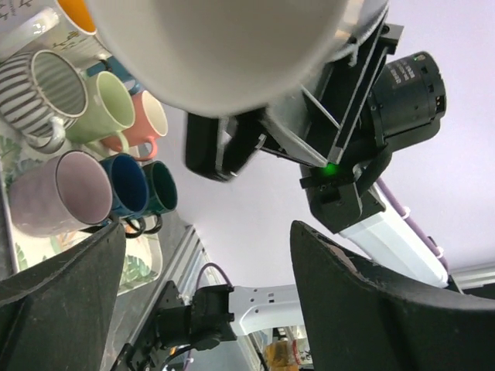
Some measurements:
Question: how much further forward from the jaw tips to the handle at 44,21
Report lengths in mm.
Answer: 294

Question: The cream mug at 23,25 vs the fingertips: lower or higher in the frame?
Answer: Higher.

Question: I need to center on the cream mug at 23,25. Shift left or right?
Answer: left

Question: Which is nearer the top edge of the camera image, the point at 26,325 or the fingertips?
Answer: The fingertips.

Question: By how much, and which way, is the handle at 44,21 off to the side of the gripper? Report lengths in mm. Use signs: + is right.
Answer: -179

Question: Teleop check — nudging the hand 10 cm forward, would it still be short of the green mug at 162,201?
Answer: Yes.

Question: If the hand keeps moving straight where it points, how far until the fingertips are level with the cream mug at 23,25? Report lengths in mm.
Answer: 282

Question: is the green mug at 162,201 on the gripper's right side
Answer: No.

